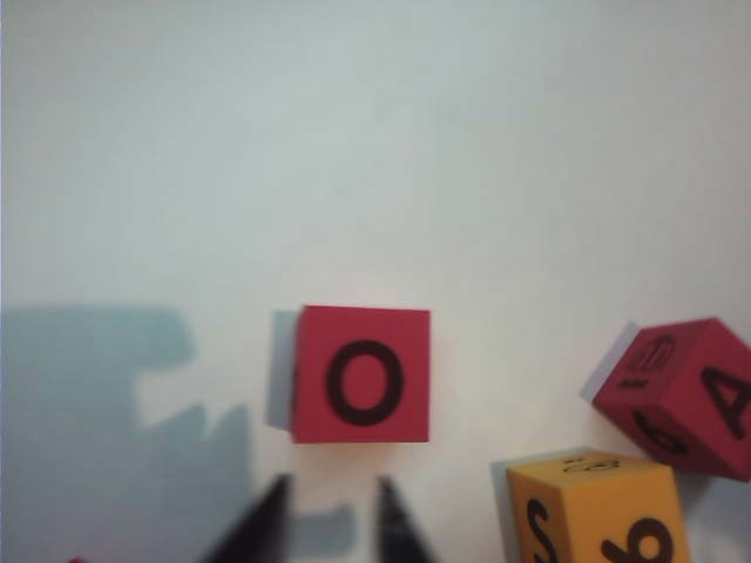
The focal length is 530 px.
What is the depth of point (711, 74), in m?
0.339
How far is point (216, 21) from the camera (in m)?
0.279
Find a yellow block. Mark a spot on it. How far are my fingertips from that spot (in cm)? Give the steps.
Where the fingertips would meet: at (333, 496), depth ≈ 9.5 cm
Yellow block: at (590, 507), depth ≈ 20.9 cm
Forward = object depth - fingertip depth = 20.9 - 9.5 = 11.4 cm
Right of the fingertips ≈ 8.9 cm
Down from the fingertips ≈ 5.0 cm
Straight-line distance = √(forward² + right² + down²) = √(11.4² + 8.9² + 5.0²) = 15.3 cm
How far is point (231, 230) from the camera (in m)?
0.256
